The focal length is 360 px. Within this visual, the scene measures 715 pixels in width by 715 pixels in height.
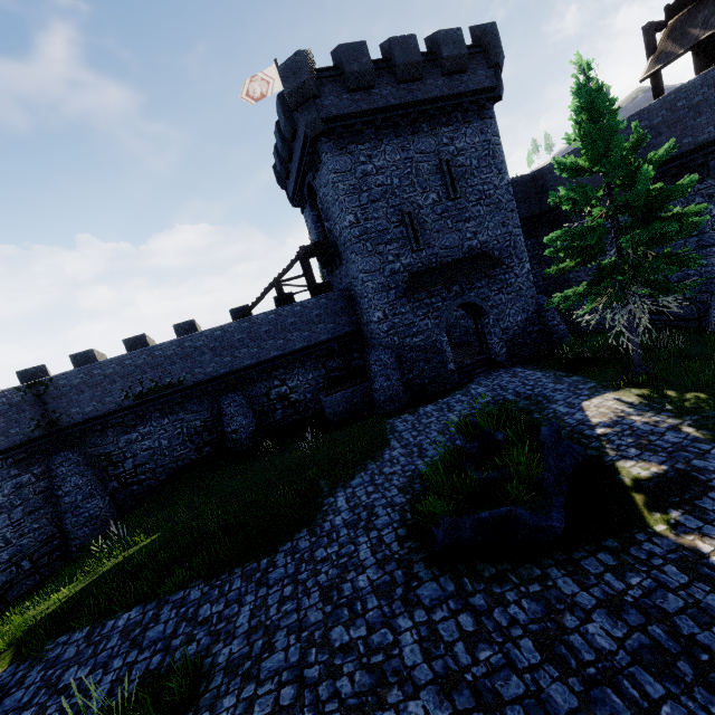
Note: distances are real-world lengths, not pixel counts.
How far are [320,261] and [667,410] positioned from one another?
20.0 meters

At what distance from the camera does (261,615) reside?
723cm

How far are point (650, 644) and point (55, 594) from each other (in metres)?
14.8

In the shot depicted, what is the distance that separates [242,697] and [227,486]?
1067 centimetres

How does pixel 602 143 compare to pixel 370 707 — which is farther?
pixel 602 143

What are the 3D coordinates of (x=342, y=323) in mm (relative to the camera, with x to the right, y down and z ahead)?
(-889, -2009, 21078)

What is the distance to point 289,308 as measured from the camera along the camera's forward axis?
20250mm

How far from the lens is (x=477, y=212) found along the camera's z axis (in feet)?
63.6

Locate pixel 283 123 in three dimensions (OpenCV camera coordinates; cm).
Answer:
(-390, -1229, 1877)

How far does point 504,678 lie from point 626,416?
8.90m

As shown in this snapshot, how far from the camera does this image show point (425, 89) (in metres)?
17.6

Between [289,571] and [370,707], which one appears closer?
[370,707]

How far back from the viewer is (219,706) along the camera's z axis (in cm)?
516

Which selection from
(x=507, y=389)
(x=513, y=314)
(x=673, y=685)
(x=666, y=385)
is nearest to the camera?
(x=673, y=685)

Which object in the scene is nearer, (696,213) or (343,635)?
(343,635)

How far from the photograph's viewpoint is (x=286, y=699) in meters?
4.85

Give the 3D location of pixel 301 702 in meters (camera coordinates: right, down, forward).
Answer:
(-0.75, 4.59, 4.77)

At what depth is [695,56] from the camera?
16.7m

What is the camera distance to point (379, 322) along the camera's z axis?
1848 centimetres

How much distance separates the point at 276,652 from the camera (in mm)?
5902

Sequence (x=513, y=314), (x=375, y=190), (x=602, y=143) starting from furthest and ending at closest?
(x=513, y=314) > (x=375, y=190) > (x=602, y=143)

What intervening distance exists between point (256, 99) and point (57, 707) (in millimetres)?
27282

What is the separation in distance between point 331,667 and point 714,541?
260 inches
